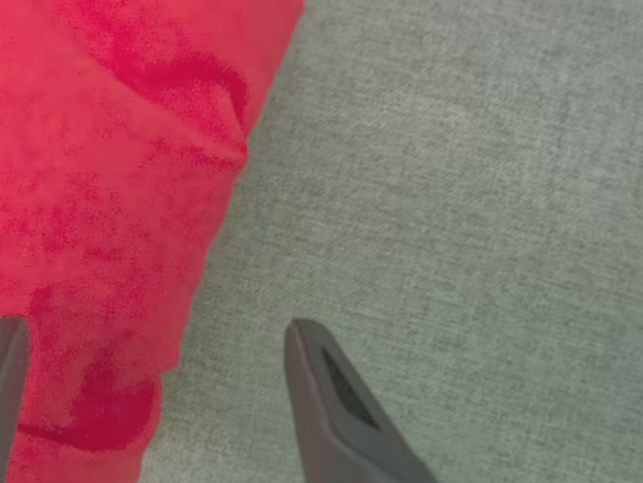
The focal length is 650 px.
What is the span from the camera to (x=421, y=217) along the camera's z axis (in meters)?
0.165

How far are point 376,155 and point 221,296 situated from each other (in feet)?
0.165

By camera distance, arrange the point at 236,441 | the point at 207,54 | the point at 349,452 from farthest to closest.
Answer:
the point at 236,441
the point at 207,54
the point at 349,452

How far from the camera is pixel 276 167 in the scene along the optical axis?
160mm

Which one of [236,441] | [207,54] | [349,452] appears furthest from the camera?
[236,441]

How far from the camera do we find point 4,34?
0.340 feet

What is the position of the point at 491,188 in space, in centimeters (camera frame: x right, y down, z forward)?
(3.9, -1.2, 16.8)

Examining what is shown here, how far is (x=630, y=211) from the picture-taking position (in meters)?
0.172

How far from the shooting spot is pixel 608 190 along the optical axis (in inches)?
6.77

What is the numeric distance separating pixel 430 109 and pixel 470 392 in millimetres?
67

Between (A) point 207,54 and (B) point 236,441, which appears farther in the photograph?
(B) point 236,441

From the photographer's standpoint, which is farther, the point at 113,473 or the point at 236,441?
the point at 236,441

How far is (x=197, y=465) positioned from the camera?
157 mm

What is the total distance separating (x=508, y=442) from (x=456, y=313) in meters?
0.031

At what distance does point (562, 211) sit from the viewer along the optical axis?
170mm

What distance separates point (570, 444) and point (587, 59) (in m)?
0.090

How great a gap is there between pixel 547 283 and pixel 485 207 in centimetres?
2.2

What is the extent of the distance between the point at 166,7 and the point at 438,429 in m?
0.113

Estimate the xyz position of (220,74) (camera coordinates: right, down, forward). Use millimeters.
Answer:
(-18, -31, 119)

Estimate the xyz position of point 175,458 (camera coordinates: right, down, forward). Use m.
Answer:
(-0.035, 0.053, 0.156)

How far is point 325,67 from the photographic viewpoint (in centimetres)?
16.3

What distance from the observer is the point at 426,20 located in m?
0.168

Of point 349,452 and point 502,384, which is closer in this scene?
point 349,452
